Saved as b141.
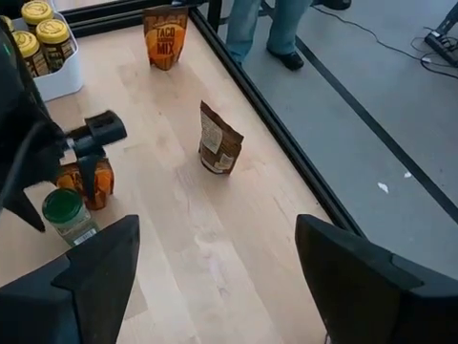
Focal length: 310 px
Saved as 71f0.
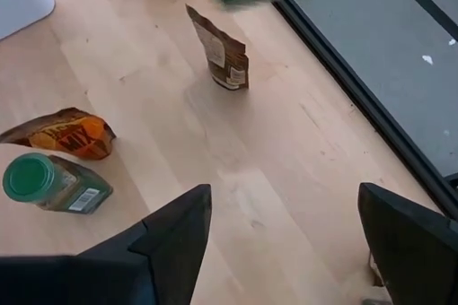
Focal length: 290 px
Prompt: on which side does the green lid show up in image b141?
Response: Left.

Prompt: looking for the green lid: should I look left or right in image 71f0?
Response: Left.

